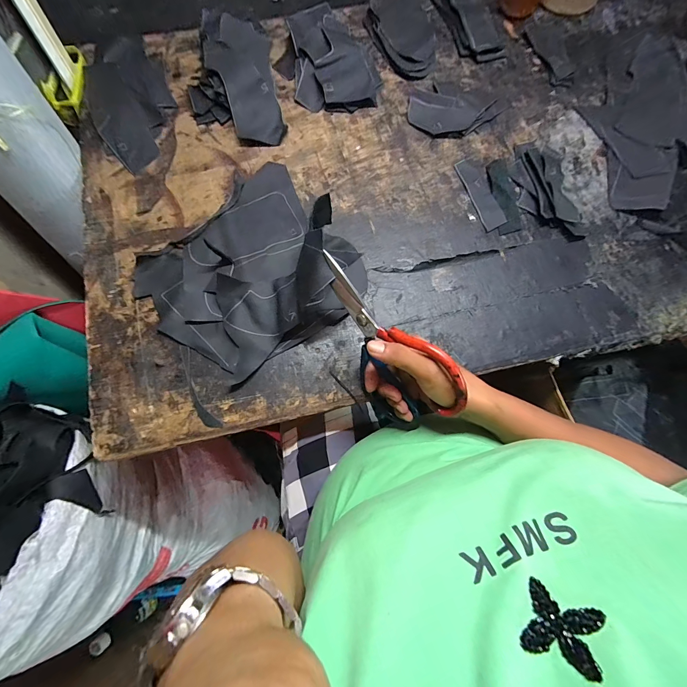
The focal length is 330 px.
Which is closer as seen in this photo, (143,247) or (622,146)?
(143,247)

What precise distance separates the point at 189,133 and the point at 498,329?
0.499 metres

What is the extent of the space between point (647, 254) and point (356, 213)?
38.9 cm

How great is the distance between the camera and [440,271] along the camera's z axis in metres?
0.417

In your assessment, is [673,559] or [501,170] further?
[501,170]

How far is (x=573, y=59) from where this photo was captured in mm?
511

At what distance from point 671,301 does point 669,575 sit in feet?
1.295

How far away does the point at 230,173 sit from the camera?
17.61 inches

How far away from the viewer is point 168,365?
378 millimetres

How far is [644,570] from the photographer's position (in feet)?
0.550

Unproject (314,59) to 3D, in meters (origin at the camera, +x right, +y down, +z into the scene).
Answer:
(-0.041, -0.405, 0.466)

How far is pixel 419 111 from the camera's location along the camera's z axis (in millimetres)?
472

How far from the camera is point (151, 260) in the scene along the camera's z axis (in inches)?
16.04

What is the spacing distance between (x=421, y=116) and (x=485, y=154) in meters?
0.106

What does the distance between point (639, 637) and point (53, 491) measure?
56.6 centimetres

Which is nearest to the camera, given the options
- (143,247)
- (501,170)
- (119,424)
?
(119,424)

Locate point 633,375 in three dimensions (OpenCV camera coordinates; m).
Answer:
(0.508, 0.057, 0.573)

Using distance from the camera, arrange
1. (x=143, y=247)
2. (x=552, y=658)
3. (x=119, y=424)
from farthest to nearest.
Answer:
(x=143, y=247) → (x=119, y=424) → (x=552, y=658)

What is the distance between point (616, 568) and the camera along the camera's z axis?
0.170 meters

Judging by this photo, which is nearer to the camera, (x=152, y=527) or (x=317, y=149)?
(x=317, y=149)

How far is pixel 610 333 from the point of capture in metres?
0.402

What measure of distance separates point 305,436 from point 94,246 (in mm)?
356

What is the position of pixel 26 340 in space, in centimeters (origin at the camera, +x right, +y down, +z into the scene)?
(-43.4, -0.4, 44.9)
